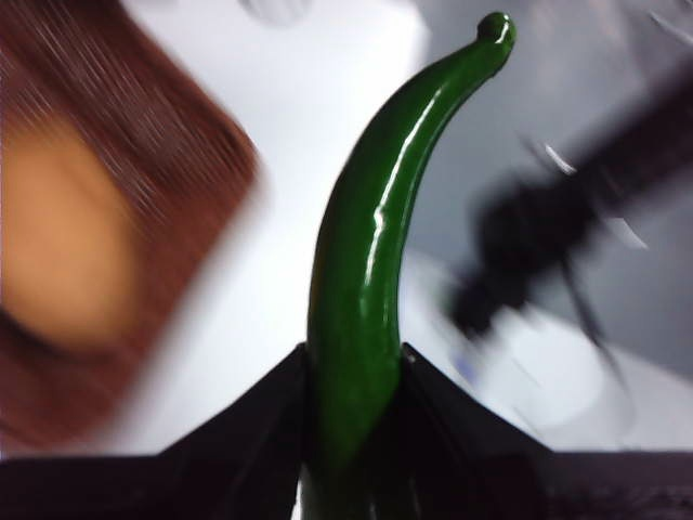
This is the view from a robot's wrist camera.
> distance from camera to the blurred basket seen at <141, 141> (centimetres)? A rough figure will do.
33
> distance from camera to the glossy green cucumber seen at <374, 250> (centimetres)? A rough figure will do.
11
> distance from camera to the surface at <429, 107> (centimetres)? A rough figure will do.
13
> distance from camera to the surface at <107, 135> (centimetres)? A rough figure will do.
33
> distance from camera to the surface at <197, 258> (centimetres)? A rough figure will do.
33
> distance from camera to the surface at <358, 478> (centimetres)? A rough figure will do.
10
